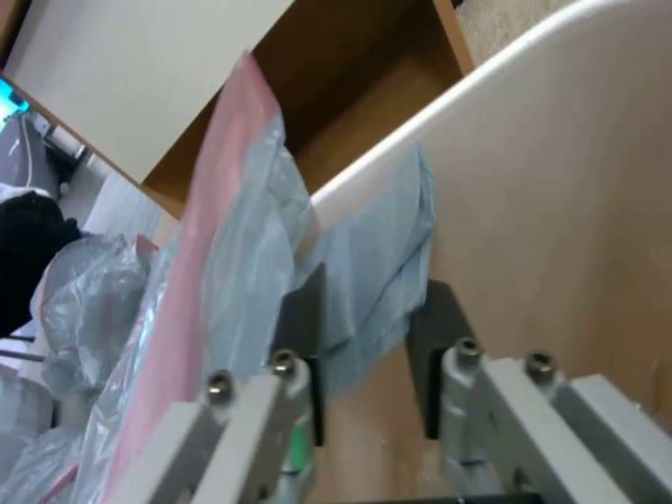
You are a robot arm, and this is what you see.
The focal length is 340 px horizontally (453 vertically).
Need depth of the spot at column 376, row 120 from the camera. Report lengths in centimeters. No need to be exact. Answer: From the lens, the spot at column 376, row 120 is about 54 cm away.
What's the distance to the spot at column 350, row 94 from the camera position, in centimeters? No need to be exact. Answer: In this image, the depth of the spot at column 350, row 94 is roughly 62 cm.
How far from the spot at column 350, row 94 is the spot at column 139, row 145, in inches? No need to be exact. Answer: A straight line from the spot at column 139, row 145 to the spot at column 350, row 94 would be 14 in long.
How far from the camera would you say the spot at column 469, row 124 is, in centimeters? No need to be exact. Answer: Measured from the camera, the spot at column 469, row 124 is 17 cm away.
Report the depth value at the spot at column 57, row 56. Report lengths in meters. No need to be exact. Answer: The spot at column 57, row 56 appears at a camera distance of 0.34 m.
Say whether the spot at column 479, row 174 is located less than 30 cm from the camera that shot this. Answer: Yes.
